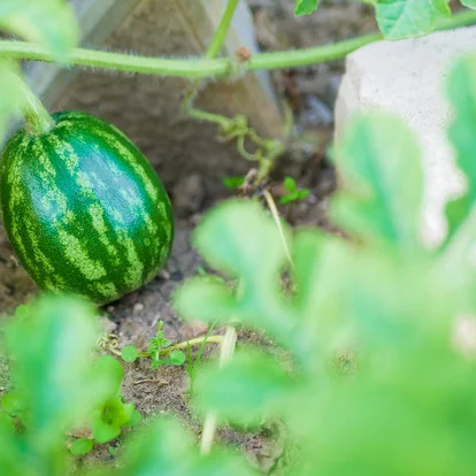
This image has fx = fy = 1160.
Looking at the small green watermelon seen at (83, 208), how wide is it?
A: 642 mm
B: 357 mm
C: 198 mm
D: 110 mm
D

Estimate the distance between the camera and the small green watermelon seen at (83, 208).
A: 489 mm
B: 789 mm
B

Estimate the distance between the camera and the watermelon stem seen at (36, 114).
A: 1408 mm
B: 812 mm
B

